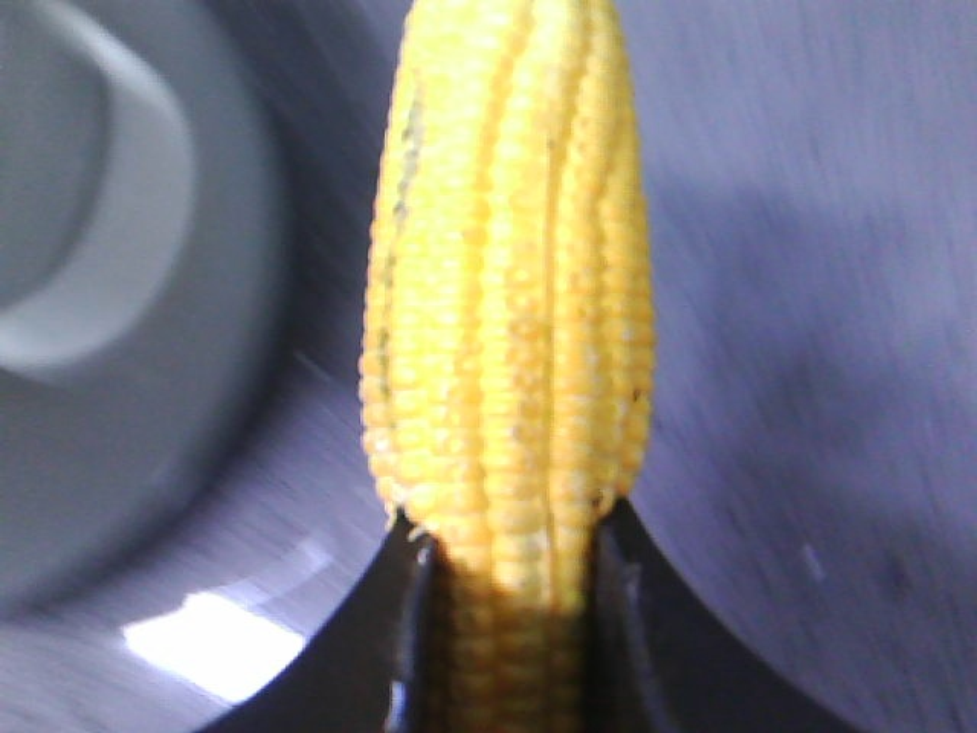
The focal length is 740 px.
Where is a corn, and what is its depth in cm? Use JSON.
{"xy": [512, 306], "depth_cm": 9.5}
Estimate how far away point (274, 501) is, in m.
0.262
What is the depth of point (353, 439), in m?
0.264
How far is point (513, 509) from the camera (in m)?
0.093
